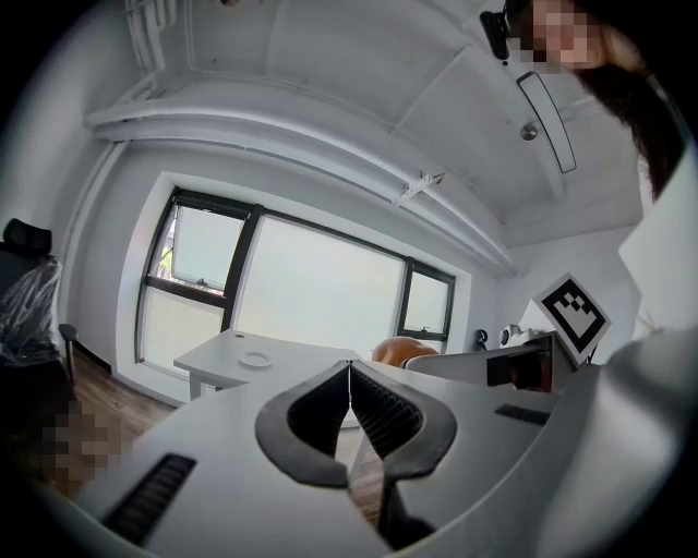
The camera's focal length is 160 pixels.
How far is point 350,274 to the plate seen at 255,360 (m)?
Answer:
My estimate is 1.127 m.
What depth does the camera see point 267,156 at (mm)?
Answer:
944 mm.
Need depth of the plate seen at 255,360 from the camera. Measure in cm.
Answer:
61.3 cm or so.
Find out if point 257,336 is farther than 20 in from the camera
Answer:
Yes.
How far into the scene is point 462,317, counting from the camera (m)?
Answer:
Its depth is about 1.795 m.
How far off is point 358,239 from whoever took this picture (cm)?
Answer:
Close to 158.1 cm.
